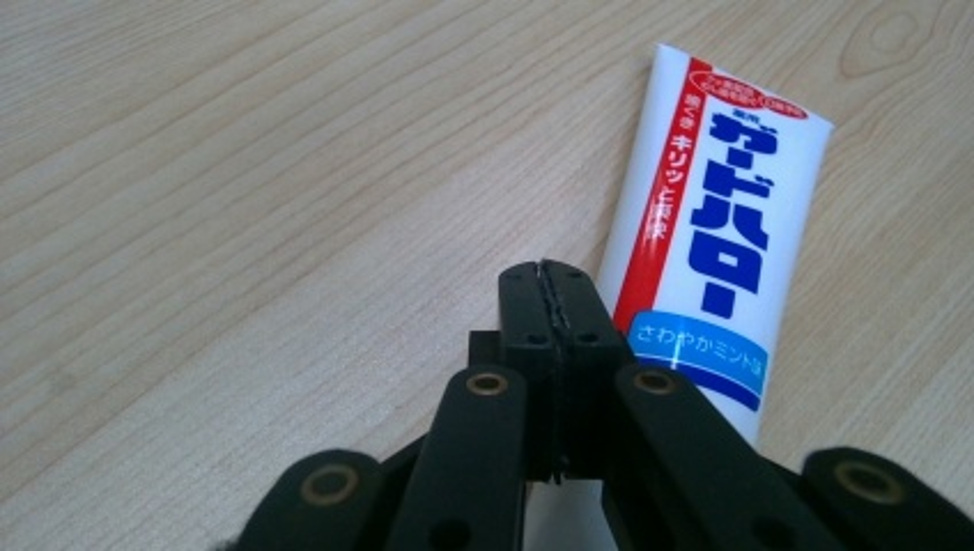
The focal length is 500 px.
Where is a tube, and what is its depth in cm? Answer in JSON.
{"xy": [713, 242], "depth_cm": 12.2}
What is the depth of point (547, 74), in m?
0.159
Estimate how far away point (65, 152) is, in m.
0.137
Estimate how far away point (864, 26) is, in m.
0.177
